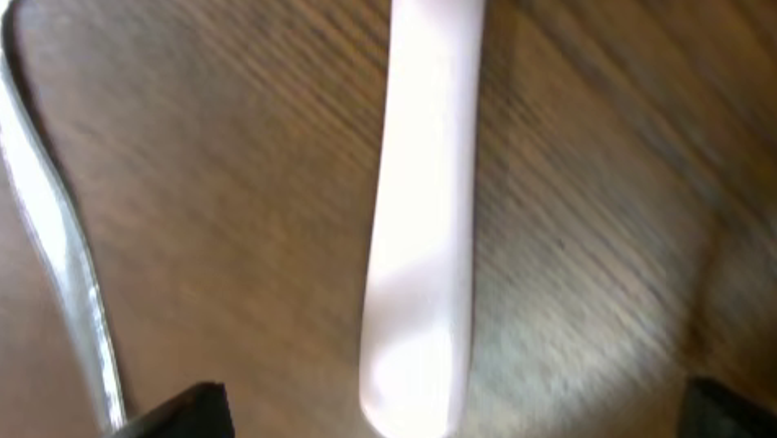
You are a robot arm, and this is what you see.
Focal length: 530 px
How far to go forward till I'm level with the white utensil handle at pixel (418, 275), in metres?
Looks like 0.009 metres.

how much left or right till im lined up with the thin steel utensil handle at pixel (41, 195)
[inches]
Roughly 3.0 inches to the left.

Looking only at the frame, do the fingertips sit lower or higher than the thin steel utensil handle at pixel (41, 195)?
In the frame, the fingertips appear lower than the thin steel utensil handle at pixel (41, 195).

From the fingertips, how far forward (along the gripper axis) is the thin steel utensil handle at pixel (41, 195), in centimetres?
Still 1.9 centimetres.

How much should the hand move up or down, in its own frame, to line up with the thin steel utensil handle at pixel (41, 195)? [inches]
The gripper should go 1.3 inches up.

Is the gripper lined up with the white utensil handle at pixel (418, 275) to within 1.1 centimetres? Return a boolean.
False

